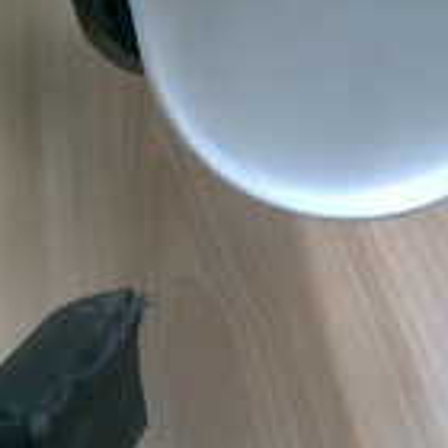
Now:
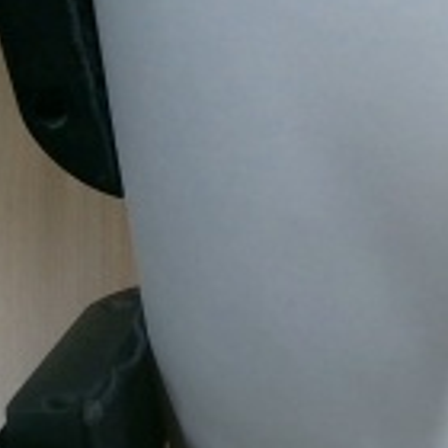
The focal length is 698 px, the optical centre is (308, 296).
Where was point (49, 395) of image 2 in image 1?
on the gripper
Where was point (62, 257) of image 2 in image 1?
hidden
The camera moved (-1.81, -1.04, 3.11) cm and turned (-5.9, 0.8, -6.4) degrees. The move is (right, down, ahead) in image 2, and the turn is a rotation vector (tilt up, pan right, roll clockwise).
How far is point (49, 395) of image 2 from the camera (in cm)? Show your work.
Same point in image 1: it moves with the camera, so can't triangulate
Estimated depth ≈ 6.9 cm
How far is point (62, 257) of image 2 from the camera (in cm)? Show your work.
Same point in image 1: hidden, so can't triangulate
Estimated depth ≈ 19.6 cm
